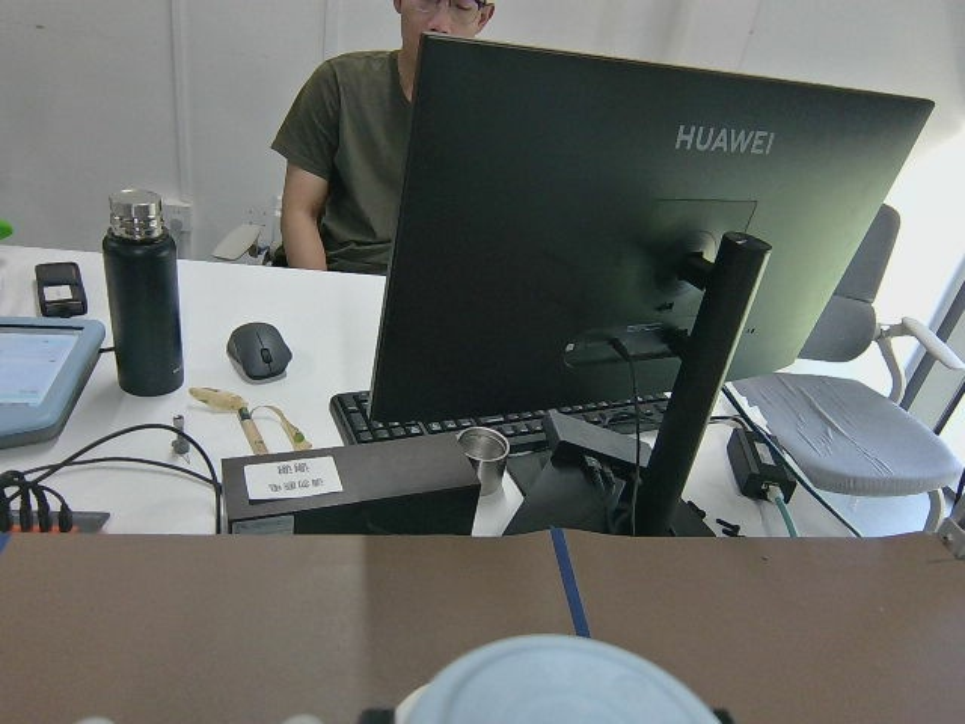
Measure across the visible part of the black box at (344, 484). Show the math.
True size ≈ 22.6 cm
Endpoints: (225, 484), (478, 484)
Size in pixels = 478 - 225 = 253 px
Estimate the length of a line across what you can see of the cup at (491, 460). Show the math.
True size ≈ 6.6 cm
Endpoints: (477, 427), (501, 484)
Size in pixels = √((501 - 477)² + (484 - 427)²) = 62 px
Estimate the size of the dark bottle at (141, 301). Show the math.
True size ≈ 23.1 cm
Endpoints: (135, 191), (148, 396)
Size in pixels = √((148 - 135)² + (396 - 191)²) = 205 px
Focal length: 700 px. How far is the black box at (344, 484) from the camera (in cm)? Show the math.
Depth = focal length × true size / size in pixels = 700 × 22.6 / 253 = 62.5 cm
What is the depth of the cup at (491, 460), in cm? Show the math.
Depth = focal length × true size / size in pixels = 700 × 6.6 / 62 = 74.5 cm
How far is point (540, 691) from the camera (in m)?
0.156
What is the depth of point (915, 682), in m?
0.494
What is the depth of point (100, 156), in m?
2.141
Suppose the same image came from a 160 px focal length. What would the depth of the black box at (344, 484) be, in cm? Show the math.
Depth = focal length × true size / size in pixels = 160 × 22.6 / 253 = 14.3 cm
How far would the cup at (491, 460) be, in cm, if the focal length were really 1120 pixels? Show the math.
Depth = focal length × true size / size in pixels = 1120 × 6.6 / 62 = 119.2 cm
